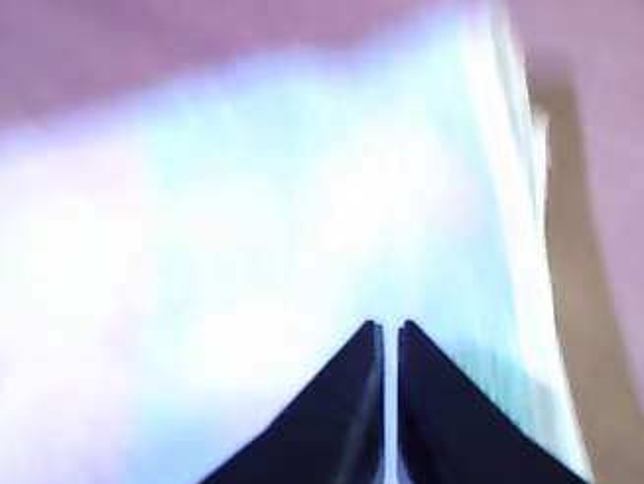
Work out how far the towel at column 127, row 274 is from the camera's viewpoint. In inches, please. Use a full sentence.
In this image, the depth of the towel at column 127, row 274 is roughly 8.1 inches.
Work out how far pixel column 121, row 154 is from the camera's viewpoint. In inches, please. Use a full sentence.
In this image, the depth of pixel column 121, row 154 is roughly 8.7 inches.
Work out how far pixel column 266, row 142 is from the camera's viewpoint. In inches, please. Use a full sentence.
In this image, the depth of pixel column 266, row 142 is roughly 8.3 inches.
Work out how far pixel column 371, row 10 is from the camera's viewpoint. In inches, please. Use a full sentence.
In this image, the depth of pixel column 371, row 10 is roughly 8.5 inches.
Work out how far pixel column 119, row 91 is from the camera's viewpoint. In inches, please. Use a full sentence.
In this image, the depth of pixel column 119, row 91 is roughly 9.1 inches.
